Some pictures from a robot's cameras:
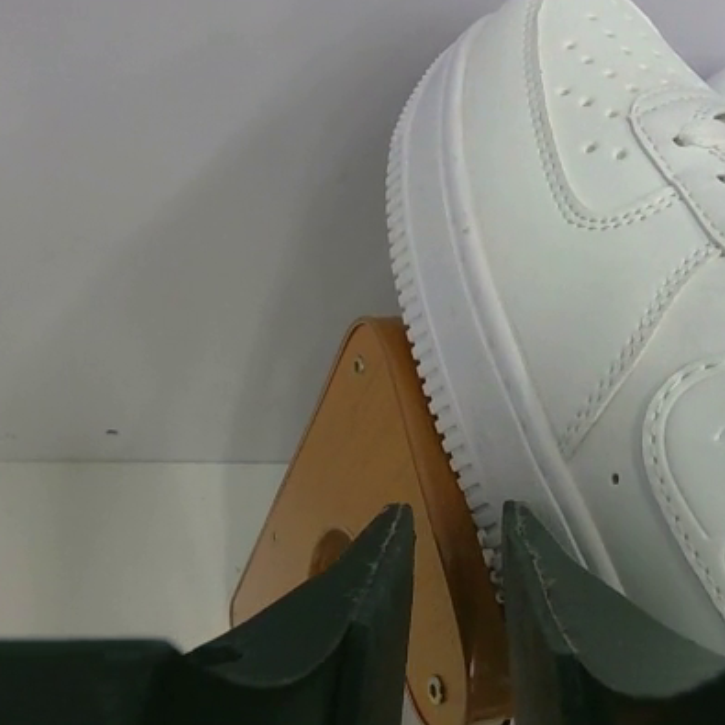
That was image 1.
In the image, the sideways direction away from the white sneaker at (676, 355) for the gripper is left.
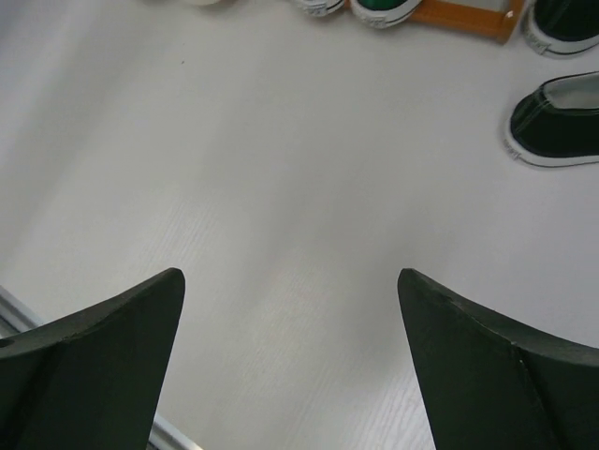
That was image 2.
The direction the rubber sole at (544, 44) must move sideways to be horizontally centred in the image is left.
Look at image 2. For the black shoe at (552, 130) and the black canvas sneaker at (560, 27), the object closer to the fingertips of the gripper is the black shoe.
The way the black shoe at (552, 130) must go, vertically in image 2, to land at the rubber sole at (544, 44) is up.
